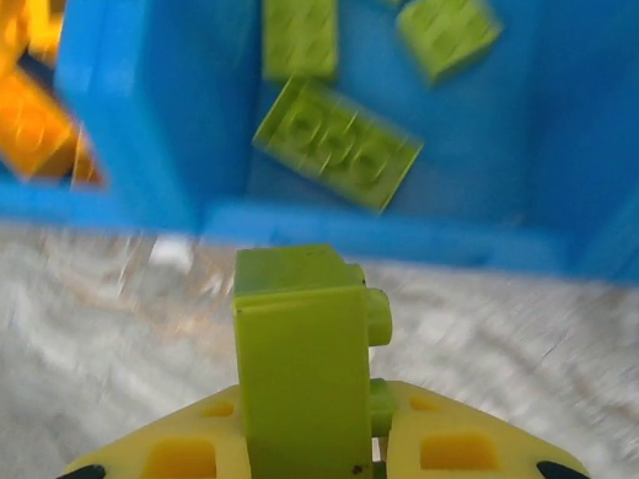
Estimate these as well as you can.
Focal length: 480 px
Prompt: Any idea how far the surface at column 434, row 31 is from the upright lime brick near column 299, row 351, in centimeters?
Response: From the surface at column 434, row 31 to the upright lime brick near column 299, row 351 it is 17.9 centimeters.

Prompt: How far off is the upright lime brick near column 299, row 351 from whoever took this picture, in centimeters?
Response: In this image, the depth of the upright lime brick near column 299, row 351 is roughly 6.8 centimeters.

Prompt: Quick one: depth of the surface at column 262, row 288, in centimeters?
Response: The surface at column 262, row 288 is at a depth of 7.0 centimeters.

